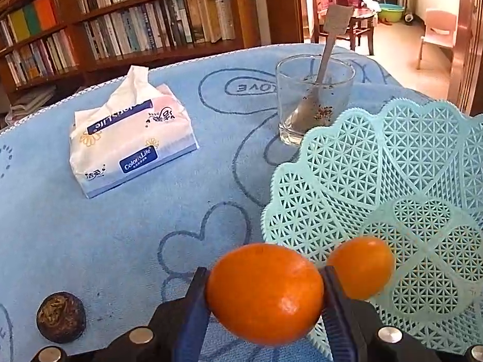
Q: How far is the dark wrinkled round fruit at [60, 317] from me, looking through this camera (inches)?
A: 7.0 inches
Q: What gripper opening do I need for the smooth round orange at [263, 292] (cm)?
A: 3.9 centimeters
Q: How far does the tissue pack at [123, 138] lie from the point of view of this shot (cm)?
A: 27.5 centimeters
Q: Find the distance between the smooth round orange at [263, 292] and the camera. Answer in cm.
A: 9.5 centimeters
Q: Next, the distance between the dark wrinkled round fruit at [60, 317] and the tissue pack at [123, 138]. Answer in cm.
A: 17.1 centimeters
